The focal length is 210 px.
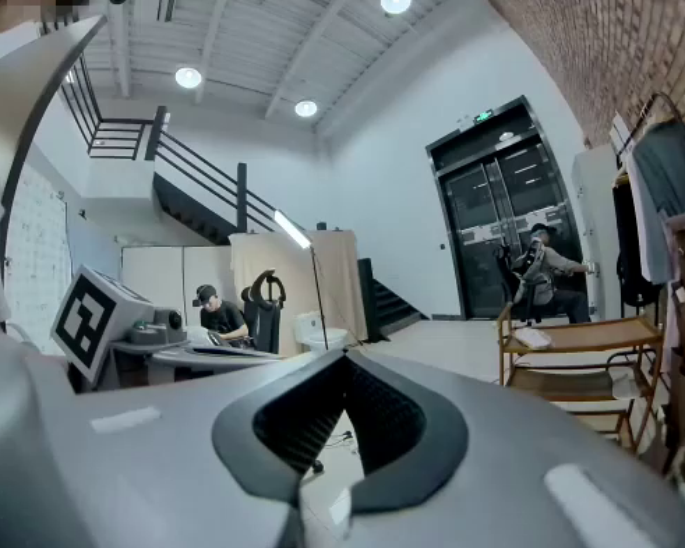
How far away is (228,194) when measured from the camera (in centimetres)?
352.0

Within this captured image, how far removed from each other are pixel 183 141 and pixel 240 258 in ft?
11.39

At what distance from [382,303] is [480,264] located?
6.276ft

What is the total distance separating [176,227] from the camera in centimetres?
361.2

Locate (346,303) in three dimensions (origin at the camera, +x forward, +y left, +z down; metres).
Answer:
(3.284, -0.063, 0.457)

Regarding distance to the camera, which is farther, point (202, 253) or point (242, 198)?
point (242, 198)

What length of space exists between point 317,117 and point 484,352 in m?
6.78

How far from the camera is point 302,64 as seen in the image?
3.35 m

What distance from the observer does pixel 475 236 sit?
320.1 centimetres

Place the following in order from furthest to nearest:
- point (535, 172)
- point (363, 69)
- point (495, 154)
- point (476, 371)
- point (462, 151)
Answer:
point (363, 69) → point (462, 151) → point (495, 154) → point (535, 172) → point (476, 371)

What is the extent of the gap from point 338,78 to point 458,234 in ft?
15.40

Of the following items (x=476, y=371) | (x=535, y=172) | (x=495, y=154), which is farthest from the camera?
(x=495, y=154)

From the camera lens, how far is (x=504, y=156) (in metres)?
2.53

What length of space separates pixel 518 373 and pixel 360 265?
2.63 m

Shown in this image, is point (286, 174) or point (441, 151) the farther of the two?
point (286, 174)

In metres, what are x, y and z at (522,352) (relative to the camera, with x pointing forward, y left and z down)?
(0.701, -0.740, 0.348)

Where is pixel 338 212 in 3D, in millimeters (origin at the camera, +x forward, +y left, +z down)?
(5504, 120, -1650)

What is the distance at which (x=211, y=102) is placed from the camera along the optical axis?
12.268ft

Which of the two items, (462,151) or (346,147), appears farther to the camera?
(346,147)

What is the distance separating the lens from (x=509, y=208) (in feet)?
8.74

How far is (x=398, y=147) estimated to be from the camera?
3.85 m

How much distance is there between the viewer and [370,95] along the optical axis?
13.447ft

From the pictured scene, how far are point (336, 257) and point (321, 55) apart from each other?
4485mm
